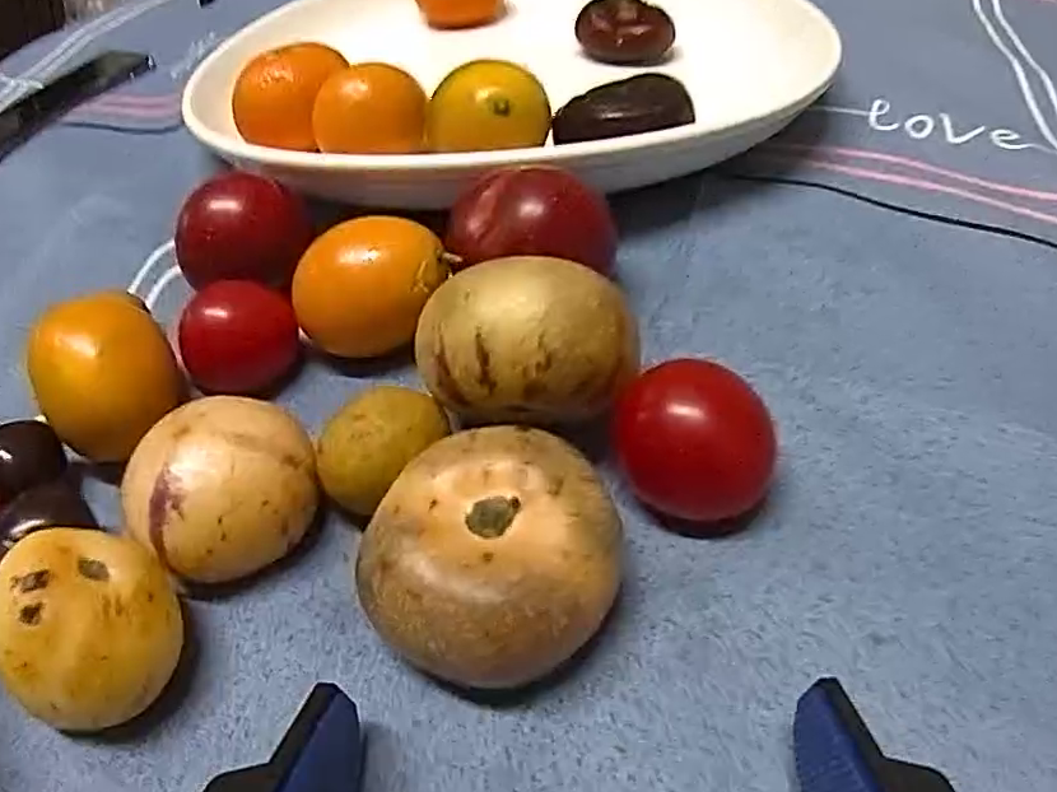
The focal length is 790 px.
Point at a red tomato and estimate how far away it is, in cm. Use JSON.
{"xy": [692, 439], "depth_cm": 14.0}
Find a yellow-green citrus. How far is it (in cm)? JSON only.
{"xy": [488, 106], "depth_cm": 20.0}
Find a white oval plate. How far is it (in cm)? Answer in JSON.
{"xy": [757, 43], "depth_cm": 28.2}
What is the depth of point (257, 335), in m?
0.17
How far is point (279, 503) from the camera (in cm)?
13.7
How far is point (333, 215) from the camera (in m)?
0.23
